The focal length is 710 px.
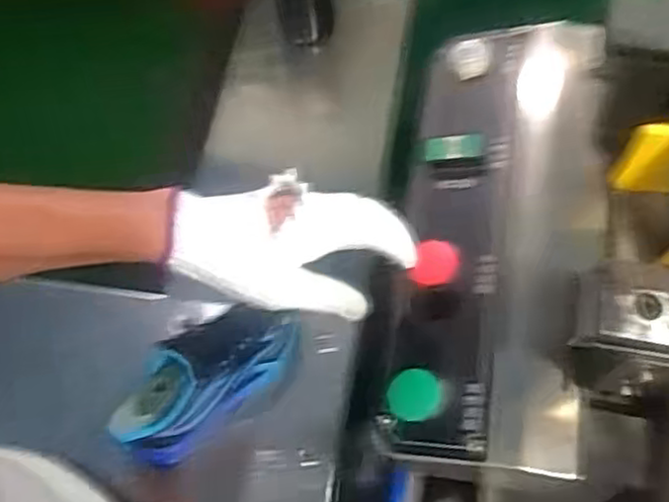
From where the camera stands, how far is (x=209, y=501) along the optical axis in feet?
2.50

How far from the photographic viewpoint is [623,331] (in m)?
0.43

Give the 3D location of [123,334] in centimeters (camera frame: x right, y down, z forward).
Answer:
(-24.5, 9.7, 83.8)

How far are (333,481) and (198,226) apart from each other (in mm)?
393

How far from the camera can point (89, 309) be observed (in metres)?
0.83

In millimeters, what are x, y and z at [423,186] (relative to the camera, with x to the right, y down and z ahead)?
(80, -59, 638)

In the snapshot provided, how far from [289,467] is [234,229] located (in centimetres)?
38.3

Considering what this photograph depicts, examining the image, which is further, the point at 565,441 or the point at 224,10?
the point at 224,10

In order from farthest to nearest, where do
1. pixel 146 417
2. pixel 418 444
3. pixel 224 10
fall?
pixel 224 10 > pixel 146 417 > pixel 418 444

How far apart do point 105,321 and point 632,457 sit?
605 mm

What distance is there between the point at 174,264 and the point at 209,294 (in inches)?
15.35

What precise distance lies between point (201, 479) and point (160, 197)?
1.307 ft

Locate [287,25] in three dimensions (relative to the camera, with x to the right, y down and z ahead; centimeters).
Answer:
(-6.9, -32.8, 103.7)

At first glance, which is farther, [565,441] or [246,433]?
[246,433]

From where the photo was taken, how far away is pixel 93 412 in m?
0.80

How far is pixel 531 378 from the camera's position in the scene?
0.53m

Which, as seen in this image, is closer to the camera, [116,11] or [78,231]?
[78,231]

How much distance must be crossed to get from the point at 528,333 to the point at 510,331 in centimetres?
1.4

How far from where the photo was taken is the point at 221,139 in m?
1.09

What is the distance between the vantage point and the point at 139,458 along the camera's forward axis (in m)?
0.77

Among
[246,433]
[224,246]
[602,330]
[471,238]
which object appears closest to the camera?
[602,330]

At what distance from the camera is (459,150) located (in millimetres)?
630

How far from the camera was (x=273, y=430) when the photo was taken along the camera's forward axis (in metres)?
0.79
